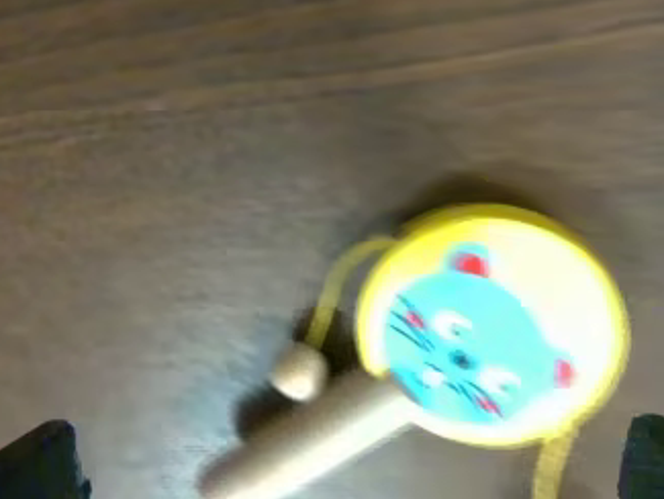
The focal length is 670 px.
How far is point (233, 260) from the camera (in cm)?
14.8
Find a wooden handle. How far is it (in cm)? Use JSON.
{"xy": [338, 428], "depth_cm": 14.0}
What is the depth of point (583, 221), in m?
0.127
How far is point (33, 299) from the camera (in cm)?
16.5
